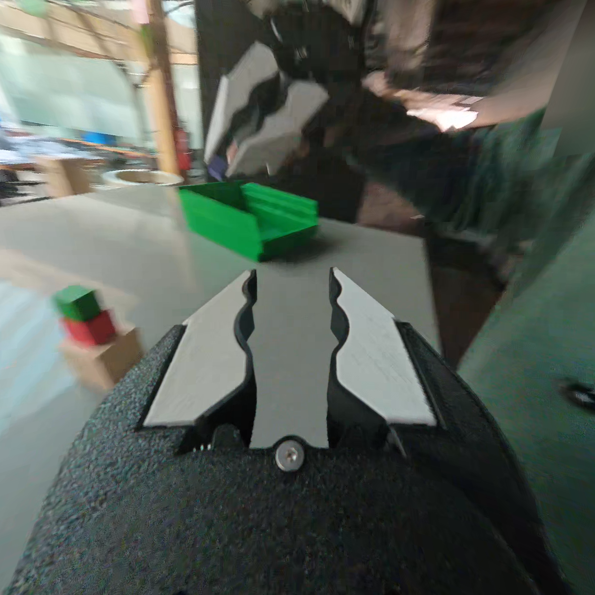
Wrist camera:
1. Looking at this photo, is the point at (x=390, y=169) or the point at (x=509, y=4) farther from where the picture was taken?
the point at (x=509, y=4)
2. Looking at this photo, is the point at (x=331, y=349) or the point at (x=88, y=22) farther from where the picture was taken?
the point at (x=88, y=22)
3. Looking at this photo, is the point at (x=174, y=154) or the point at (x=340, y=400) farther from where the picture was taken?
the point at (x=174, y=154)
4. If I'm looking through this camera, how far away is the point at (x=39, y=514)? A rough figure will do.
roughly 18 cm
